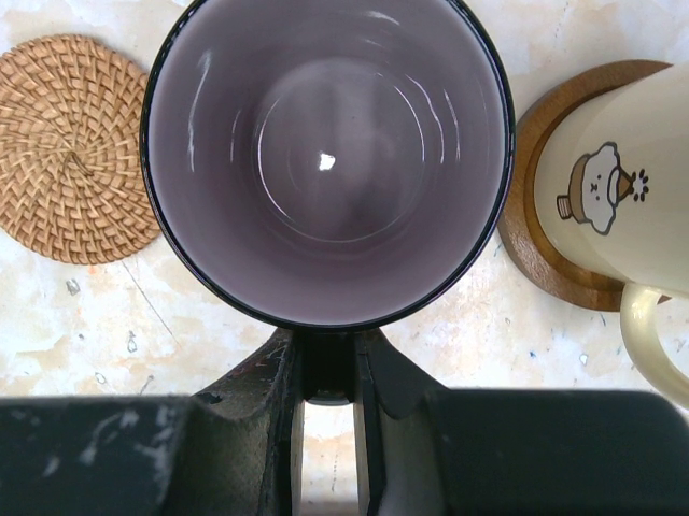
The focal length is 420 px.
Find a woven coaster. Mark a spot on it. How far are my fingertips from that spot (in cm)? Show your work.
Where the fingertips would meet: at (333, 318), depth ≈ 14.9 cm
Woven coaster: at (75, 204), depth ≈ 18.8 cm
Ahead = object depth - fingertip depth = 18.8 - 14.9 = 3.9 cm
Right of the fingertips ≈ -11.7 cm
Down from the fingertips ≈ -4.6 cm
Distance = √(ahead² + right² + down²) = √(3.9² + (-11.7)² + (-4.6)²) = 13.2 cm
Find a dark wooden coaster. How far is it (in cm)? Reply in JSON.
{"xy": [573, 284], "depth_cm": 19.0}
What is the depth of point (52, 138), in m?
0.184
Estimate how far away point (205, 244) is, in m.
0.104
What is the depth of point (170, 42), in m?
0.097
